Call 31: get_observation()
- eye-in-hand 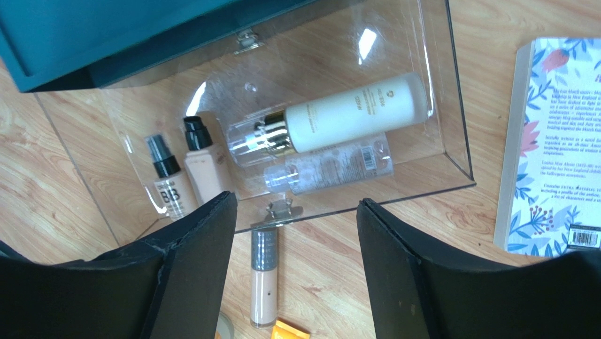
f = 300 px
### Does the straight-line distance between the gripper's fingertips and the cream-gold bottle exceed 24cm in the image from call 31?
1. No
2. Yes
1

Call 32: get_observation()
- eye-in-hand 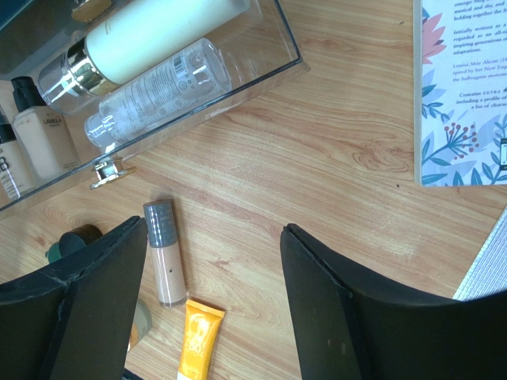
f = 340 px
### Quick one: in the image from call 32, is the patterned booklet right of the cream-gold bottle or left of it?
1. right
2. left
1

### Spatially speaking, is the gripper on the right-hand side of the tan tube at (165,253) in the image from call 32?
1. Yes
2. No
1

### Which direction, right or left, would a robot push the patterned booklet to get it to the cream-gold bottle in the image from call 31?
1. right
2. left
2

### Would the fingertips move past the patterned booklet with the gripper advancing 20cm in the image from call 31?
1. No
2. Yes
2

